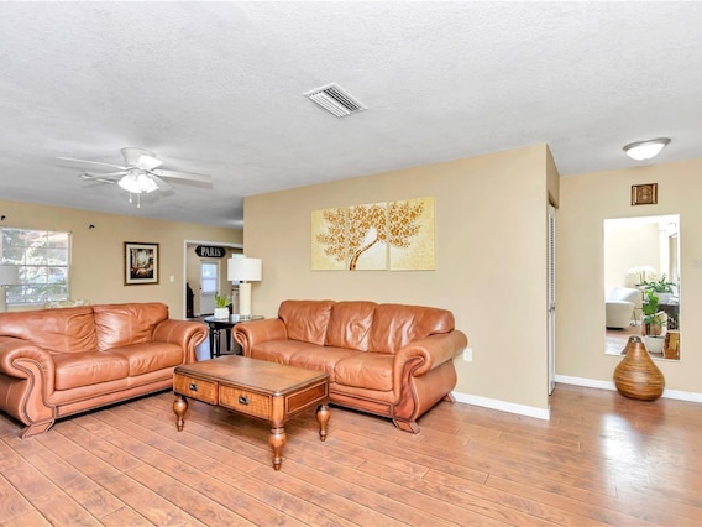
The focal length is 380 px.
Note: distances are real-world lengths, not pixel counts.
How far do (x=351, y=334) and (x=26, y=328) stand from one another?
121 inches

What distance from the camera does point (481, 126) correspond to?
294 cm

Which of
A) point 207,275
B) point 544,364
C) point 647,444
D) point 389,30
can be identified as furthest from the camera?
point 207,275

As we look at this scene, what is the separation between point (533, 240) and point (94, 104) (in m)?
3.53

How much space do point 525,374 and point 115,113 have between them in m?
3.86

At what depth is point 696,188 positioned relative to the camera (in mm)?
3786

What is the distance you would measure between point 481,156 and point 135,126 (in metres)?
3.00

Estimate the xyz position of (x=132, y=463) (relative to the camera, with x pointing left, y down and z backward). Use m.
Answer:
(1.41, 1.29, -2.40)

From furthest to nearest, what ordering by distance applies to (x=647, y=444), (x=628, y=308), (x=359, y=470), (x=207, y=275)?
(x=207, y=275) → (x=628, y=308) → (x=647, y=444) → (x=359, y=470)

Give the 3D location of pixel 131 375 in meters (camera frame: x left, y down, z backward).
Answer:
(2.02, 1.03, -3.44)

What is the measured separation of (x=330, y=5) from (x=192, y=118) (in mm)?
1564

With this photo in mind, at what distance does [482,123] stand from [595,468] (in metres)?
2.44

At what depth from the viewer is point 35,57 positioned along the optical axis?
75.0 inches

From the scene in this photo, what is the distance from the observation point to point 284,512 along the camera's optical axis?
194 cm

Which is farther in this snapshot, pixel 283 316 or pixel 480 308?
pixel 283 316

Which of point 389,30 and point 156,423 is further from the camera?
point 156,423

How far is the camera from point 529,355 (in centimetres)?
341

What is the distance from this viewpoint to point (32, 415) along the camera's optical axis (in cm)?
280

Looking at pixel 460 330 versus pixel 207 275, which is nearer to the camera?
pixel 460 330

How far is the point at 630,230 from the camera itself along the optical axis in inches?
162

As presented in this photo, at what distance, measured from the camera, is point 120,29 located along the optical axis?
5.57ft

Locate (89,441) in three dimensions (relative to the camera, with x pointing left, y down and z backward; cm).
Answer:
(191, 129, -271)

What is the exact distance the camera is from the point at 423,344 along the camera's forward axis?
2.97 metres
